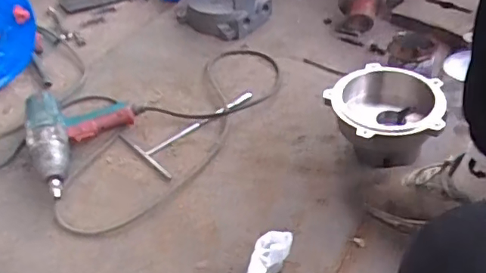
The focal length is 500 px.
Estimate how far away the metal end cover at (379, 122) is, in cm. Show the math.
Opposite edges: (323, 101), (446, 101)
Actual size across the line of sight: about 23.8 cm
Apparent size = 446 - 323 = 123 px
Depth = focal length * actual size / apparent size = 500 * 23.8 / 123 = 96.7 cm
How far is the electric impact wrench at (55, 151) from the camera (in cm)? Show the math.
Opposite edges: (24, 123), (133, 123)
Actual size across the line of sight: about 21.9 cm
Apparent size = 133 - 24 = 109 px
Depth = focal length * actual size / apparent size = 500 * 21.9 / 109 = 100.5 cm
